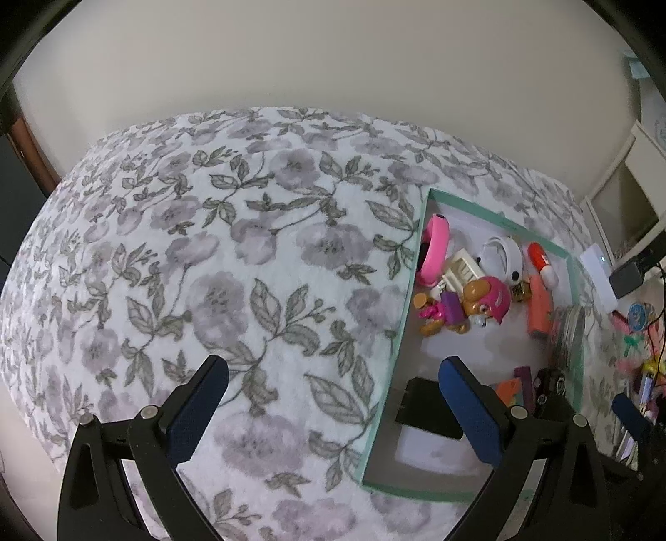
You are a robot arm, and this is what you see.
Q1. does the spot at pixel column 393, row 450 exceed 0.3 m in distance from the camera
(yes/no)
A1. no

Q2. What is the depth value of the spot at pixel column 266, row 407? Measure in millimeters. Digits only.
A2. 187

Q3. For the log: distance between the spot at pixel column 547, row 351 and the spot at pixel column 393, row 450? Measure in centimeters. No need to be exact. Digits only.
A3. 20

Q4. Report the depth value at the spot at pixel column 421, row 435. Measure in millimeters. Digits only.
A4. 176

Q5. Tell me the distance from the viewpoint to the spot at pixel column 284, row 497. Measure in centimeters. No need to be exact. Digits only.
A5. 15

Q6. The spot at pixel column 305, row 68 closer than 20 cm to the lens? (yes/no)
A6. no

